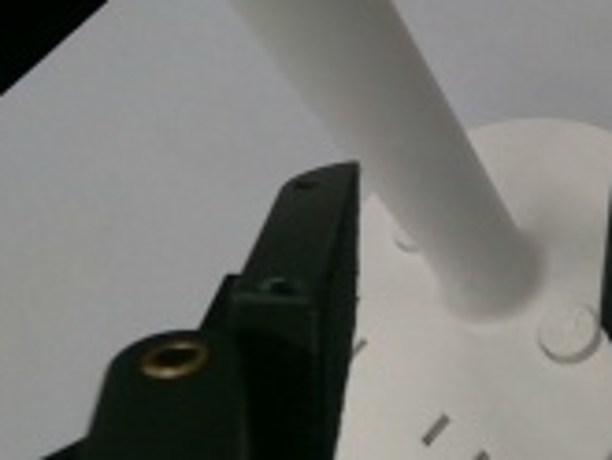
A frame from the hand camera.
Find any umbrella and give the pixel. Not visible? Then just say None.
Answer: None
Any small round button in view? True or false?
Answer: True
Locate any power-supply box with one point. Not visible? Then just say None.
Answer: None
